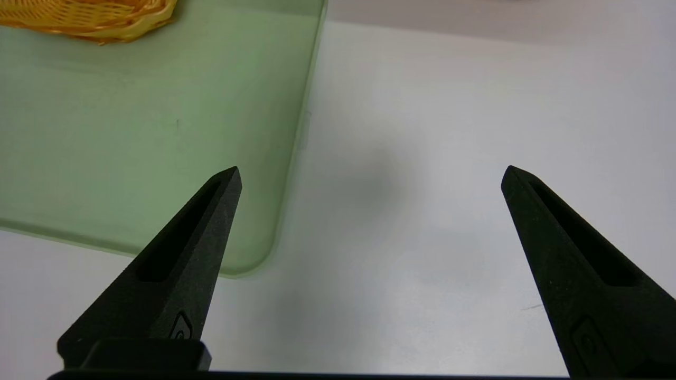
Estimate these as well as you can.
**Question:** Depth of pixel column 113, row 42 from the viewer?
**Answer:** 30.4 cm.

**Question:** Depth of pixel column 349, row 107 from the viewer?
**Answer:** 28.3 cm.

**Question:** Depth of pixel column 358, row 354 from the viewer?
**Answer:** 25.3 cm.

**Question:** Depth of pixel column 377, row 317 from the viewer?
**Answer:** 25.6 cm.

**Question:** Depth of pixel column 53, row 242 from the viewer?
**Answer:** 28.4 cm.

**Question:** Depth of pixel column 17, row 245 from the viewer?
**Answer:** 28.6 cm.

